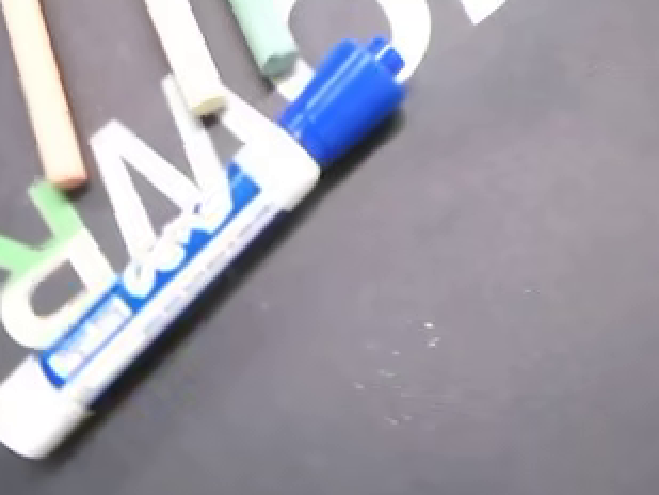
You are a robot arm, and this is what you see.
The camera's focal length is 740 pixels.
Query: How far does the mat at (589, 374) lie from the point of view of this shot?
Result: 15.8 cm
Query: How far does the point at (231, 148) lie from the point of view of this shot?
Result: 17.3 cm
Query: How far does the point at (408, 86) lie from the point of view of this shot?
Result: 16.9 cm
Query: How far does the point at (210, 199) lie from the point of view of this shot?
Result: 15.5 cm
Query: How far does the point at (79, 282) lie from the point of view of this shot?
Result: 17.5 cm
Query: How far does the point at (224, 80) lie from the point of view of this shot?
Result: 17.5 cm
